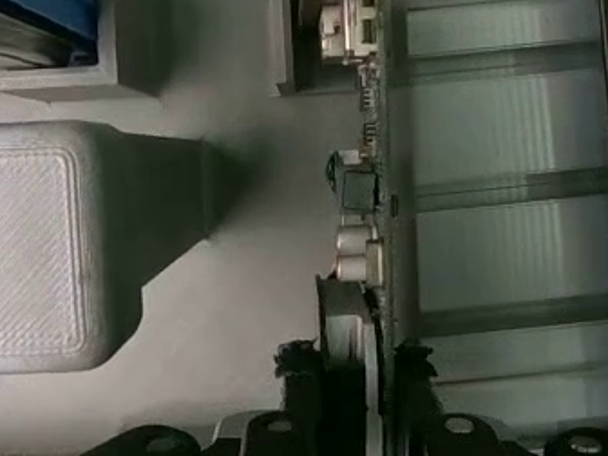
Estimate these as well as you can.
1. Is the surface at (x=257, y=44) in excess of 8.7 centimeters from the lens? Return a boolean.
true
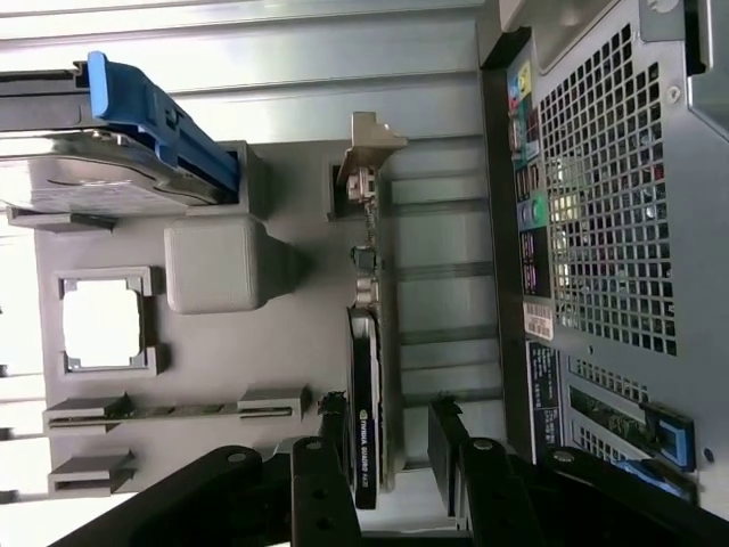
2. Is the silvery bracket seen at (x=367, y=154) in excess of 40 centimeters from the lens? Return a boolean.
false
